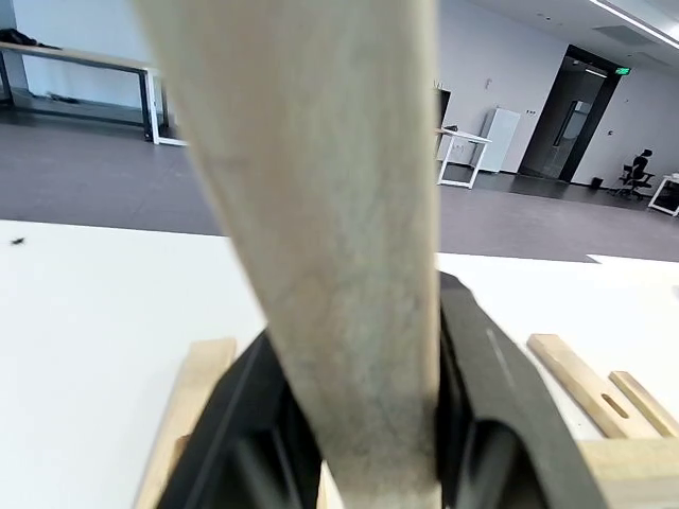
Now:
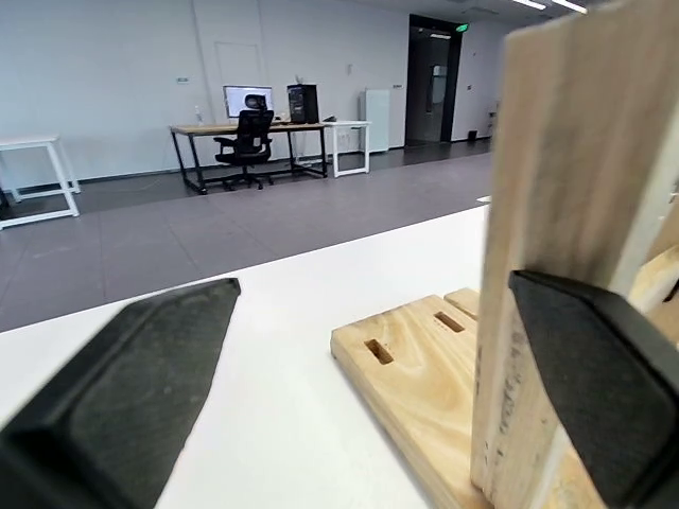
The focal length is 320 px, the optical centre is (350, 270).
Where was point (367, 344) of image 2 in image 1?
moved
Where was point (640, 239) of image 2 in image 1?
moved
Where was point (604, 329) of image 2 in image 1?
on the gripper
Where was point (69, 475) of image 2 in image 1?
on the gripper
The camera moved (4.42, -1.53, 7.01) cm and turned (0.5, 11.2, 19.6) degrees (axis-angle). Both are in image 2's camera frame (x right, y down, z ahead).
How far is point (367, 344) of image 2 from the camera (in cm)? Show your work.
Match in image 1: it moved, so can't triangulate
Estimated depth: about 27.0 cm
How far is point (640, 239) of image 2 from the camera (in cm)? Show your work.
Match in image 1: it moved, so can't triangulate
Estimated depth: about 8.2 cm
